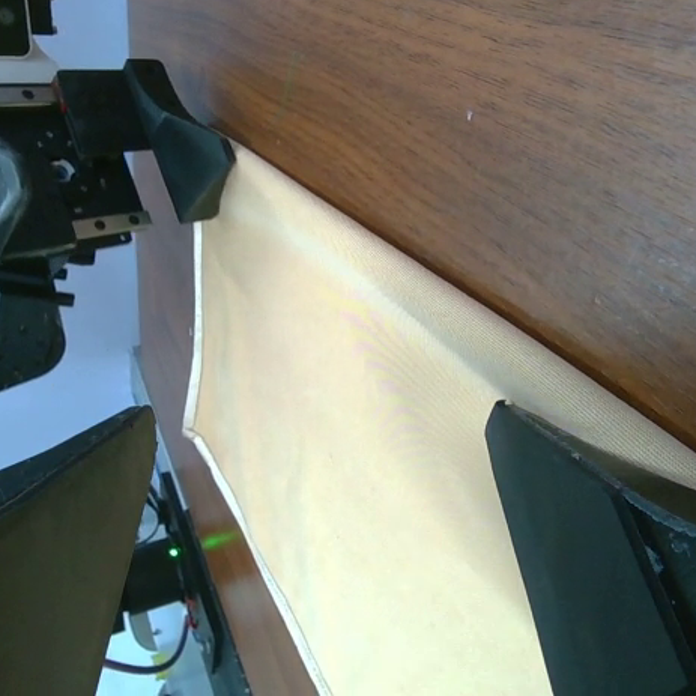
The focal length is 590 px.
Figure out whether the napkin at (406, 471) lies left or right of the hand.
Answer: That's right.
